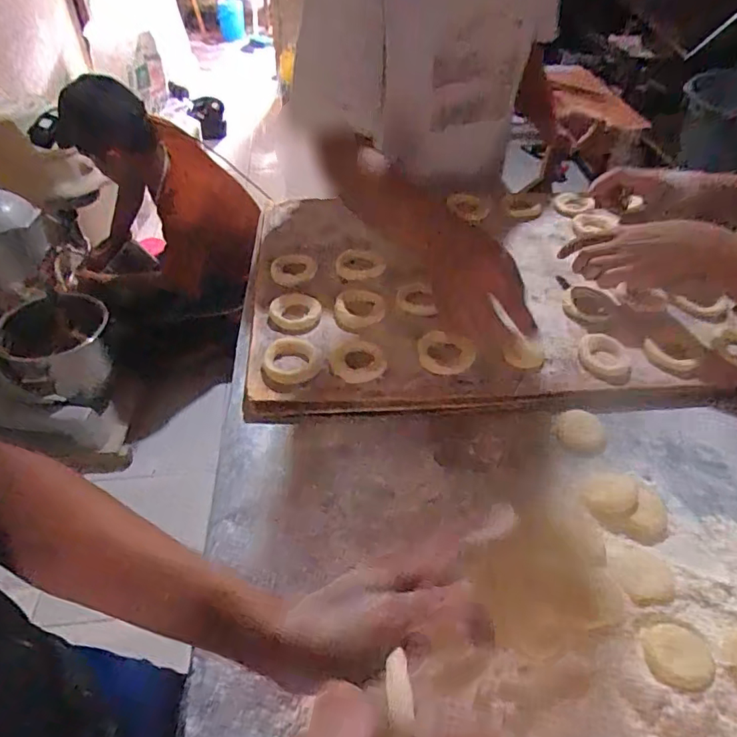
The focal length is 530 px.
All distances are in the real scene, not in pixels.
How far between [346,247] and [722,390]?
0.492 metres

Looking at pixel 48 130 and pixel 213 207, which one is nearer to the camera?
pixel 48 130

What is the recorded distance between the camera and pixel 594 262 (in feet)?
2.169

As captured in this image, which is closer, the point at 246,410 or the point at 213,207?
the point at 246,410

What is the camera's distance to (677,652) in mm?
397

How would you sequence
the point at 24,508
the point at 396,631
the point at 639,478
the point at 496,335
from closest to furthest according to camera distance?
the point at 396,631 < the point at 24,508 < the point at 639,478 < the point at 496,335

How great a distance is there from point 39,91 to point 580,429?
2.685 metres

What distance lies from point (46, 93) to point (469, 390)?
254.9 cm

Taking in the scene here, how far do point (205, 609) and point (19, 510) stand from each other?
0.423ft

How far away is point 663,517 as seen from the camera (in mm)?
497

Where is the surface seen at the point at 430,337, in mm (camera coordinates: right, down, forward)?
(73, -36, 620)

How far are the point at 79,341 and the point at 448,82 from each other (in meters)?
1.203

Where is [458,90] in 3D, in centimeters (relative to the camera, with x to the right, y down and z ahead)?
(14.4, -44.6, 85.2)

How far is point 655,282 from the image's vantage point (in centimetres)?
67.7

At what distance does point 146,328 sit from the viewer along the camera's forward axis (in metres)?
1.765

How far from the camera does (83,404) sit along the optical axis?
1.493m

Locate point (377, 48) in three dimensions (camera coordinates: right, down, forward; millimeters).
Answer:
(14, -514, 853)

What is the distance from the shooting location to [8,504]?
0.321m

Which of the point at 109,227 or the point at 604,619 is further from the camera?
the point at 109,227

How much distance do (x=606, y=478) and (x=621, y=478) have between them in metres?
0.015

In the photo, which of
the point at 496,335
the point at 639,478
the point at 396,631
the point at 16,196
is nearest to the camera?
the point at 396,631

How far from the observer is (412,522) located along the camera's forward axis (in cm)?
48.5

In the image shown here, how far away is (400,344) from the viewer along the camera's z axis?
0.614 m
